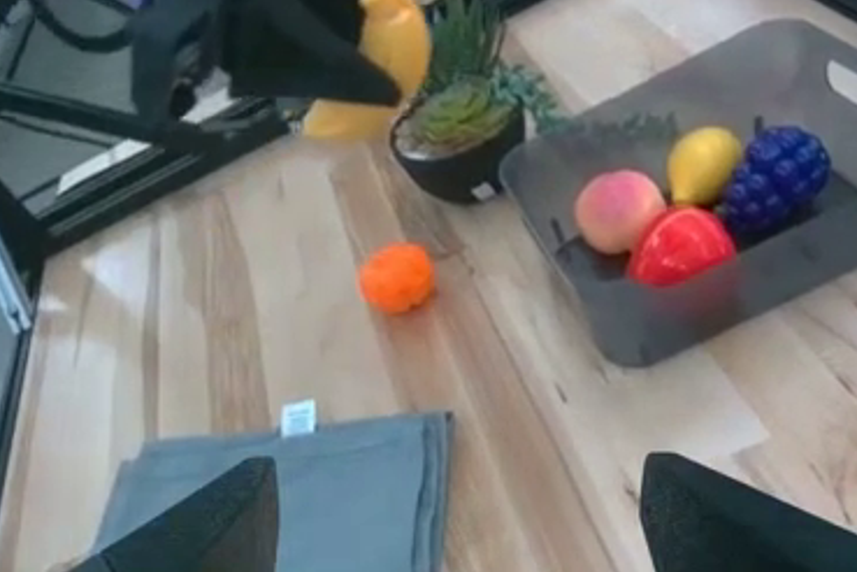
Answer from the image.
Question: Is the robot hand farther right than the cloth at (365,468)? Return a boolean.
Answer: true

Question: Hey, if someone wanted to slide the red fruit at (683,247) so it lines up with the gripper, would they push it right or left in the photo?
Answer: left

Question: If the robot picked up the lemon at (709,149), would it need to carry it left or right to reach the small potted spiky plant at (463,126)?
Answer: left

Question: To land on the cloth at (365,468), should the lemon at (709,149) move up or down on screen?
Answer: down

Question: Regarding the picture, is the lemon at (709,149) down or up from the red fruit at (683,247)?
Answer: up

